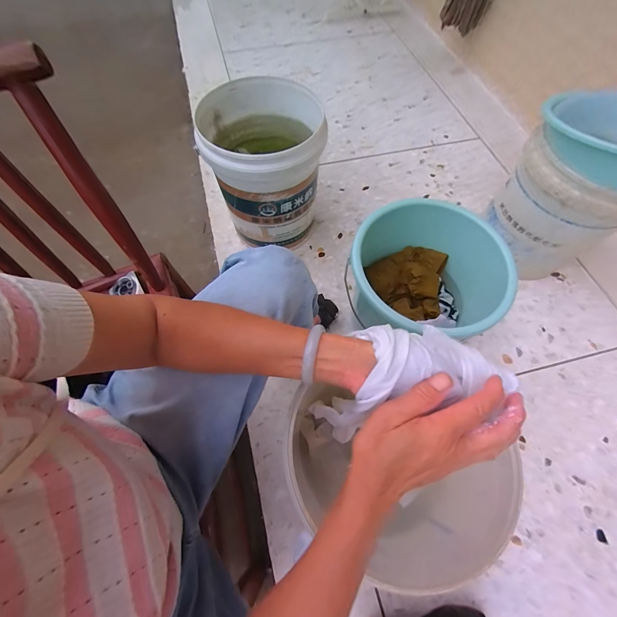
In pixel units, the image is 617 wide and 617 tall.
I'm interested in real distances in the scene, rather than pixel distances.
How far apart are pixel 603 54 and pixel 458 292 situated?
3.185 ft

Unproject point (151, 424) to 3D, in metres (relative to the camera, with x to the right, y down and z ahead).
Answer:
(-0.198, 0.146, 0.369)

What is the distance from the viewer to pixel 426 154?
1.167 meters

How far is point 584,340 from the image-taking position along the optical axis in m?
0.830

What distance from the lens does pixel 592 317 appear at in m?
0.857

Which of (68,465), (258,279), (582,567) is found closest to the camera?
(68,465)

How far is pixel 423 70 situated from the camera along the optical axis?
4.534 ft

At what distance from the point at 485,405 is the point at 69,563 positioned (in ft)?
1.105

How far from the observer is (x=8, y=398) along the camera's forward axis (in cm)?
20.4

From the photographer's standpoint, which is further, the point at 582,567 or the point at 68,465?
the point at 582,567

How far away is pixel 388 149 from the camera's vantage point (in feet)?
3.751

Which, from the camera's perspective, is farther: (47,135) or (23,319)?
(47,135)

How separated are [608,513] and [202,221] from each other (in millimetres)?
1388

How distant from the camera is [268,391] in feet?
2.556

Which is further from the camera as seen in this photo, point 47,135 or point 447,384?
point 47,135

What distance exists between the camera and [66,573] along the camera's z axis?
0.667 ft

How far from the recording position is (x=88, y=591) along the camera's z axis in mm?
207

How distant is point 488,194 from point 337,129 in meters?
0.632

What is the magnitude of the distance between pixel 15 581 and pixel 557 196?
969 mm

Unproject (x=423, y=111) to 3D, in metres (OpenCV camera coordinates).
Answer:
(0.490, -0.839, 1.253)

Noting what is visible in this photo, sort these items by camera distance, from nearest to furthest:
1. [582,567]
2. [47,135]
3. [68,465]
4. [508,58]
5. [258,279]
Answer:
[68,465]
[258,279]
[47,135]
[582,567]
[508,58]

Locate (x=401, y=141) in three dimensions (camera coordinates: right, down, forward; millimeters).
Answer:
(370, -662, 1166)

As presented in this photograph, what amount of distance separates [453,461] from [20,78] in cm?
69.8
